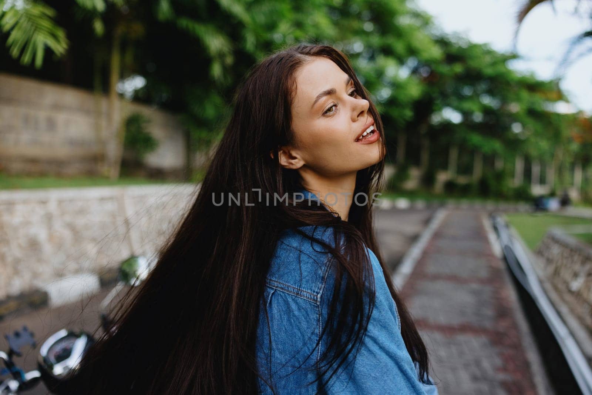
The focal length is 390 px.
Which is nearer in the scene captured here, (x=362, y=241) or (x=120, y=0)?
(x=362, y=241)

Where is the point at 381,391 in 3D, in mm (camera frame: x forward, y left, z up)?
(999, -216, -491)

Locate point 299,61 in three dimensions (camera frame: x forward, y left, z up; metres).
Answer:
(1.30, -0.01, 0.45)

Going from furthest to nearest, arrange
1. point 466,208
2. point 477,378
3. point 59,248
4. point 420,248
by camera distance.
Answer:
point 466,208 → point 420,248 → point 59,248 → point 477,378

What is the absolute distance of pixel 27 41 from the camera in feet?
15.3

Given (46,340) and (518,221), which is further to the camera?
(518,221)

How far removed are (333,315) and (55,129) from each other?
798 centimetres

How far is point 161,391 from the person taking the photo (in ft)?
4.09

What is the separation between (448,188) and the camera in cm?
2939

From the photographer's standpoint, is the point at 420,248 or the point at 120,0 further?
the point at 420,248

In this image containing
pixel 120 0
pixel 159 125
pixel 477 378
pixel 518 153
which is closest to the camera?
pixel 477 378

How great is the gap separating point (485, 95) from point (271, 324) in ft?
89.2

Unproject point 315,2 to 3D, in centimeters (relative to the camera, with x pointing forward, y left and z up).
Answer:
(1029, -51, 508)

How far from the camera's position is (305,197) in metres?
1.33

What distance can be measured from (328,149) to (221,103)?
9.20 meters

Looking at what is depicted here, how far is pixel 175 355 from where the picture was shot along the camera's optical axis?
4.11ft

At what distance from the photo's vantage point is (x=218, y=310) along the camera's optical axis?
1188 mm

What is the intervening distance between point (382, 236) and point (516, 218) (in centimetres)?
865

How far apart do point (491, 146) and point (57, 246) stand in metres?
24.8

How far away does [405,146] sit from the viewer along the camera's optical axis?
29.4m

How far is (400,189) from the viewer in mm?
27344

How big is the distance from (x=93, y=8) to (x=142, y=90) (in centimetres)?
442

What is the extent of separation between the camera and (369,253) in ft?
3.65
